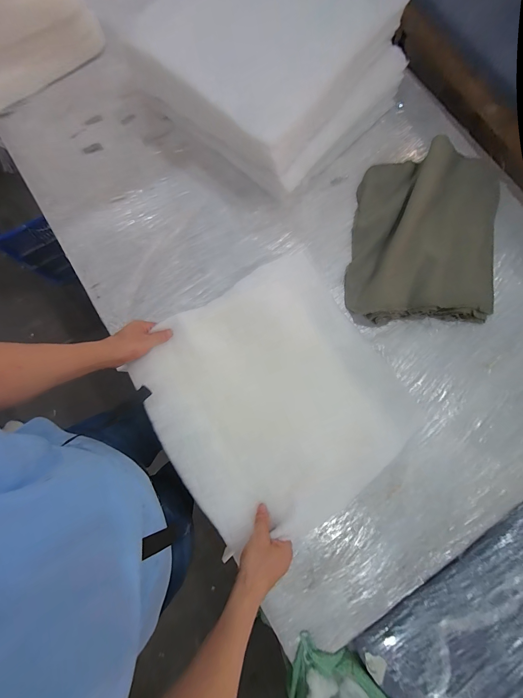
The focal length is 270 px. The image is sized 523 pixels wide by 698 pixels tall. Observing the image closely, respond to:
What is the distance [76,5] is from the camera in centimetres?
72.9

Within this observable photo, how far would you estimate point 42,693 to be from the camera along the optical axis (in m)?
0.162

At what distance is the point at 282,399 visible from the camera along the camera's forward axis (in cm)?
59.3

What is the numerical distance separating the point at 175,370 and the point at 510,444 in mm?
789

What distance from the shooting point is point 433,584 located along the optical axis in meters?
0.583

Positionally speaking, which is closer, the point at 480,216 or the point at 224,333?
the point at 224,333

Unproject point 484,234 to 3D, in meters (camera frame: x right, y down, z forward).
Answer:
(0.598, -0.307, 0.732)

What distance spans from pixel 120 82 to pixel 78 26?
0.153 m

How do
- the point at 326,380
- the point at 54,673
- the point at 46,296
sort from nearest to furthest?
the point at 54,673 → the point at 326,380 → the point at 46,296

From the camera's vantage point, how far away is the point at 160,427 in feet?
1.747

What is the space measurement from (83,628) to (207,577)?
3.944 ft

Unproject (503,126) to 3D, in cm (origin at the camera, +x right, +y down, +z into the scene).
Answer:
(72.6, -66.9, 82.0)

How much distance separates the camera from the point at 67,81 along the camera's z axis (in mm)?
822

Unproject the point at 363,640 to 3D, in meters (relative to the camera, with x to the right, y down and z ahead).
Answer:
(0.215, 0.614, 0.574)

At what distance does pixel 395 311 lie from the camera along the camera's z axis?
65.1cm

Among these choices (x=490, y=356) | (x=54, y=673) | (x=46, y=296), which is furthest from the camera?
(x=46, y=296)

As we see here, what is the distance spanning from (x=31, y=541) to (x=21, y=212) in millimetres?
1553

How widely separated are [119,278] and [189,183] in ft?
1.115

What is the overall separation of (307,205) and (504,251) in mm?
545

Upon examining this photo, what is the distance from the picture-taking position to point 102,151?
803mm

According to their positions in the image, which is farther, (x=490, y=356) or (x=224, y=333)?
(x=490, y=356)

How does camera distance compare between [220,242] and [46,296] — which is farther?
[46,296]

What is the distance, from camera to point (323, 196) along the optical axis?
768 millimetres
